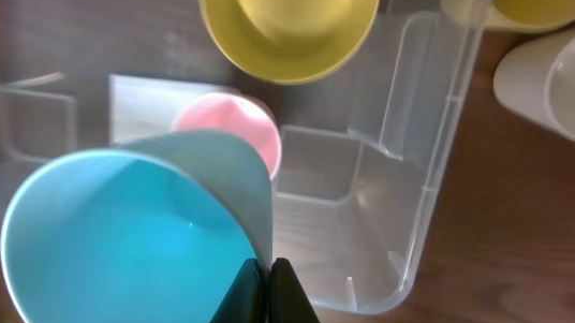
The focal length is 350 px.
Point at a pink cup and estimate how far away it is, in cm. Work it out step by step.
Position in the image: (226, 112)
Edge pixels: (192, 104), (281, 148)
Span in pixels = sqrt((281 - 192)^2 + (148 - 104)^2) = 99 px
Actual span: about 8.4 cm
Depth = focal length * actual span / span in pixels = 350 * 8.4 / 99 = 29.7 cm
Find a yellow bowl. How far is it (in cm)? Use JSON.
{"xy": [289, 16], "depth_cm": 28.6}
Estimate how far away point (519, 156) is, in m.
0.312
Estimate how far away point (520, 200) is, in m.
0.322
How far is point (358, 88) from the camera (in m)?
0.309
